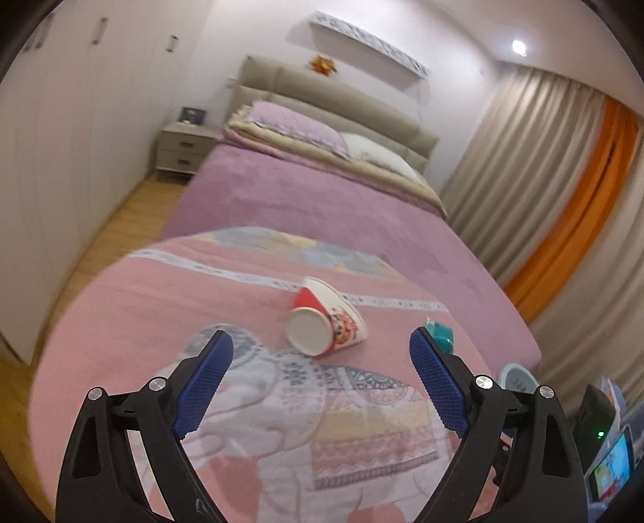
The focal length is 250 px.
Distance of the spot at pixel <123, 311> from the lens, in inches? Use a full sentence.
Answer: The range from the camera to the spot at pixel <123, 311> is 6.8 inches.
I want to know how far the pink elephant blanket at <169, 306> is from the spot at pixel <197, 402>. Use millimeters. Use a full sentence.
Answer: Between the pink elephant blanket at <169, 306> and the spot at pixel <197, 402>, the distance is 170 millimeters.
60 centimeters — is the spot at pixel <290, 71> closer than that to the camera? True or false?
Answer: false
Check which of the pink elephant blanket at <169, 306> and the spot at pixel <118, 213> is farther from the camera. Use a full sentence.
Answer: As for the pink elephant blanket at <169, 306> and the spot at pixel <118, 213>, the farther away is the spot at pixel <118, 213>.
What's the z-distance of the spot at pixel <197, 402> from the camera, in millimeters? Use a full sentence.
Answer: From the viewpoint of this photo, the spot at pixel <197, 402> is 66 millimeters away.
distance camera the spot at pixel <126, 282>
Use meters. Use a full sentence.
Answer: The estimated depth of the spot at pixel <126, 282> from the camera is 0.192 meters.
